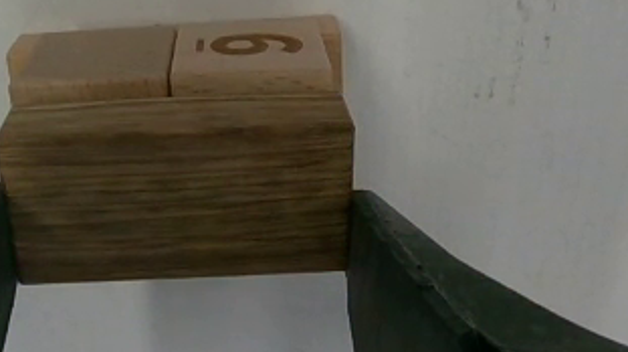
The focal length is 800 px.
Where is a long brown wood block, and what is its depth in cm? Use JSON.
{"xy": [160, 189], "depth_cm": 13.5}
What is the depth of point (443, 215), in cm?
20.8
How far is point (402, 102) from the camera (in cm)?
19.4
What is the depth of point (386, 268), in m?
0.111
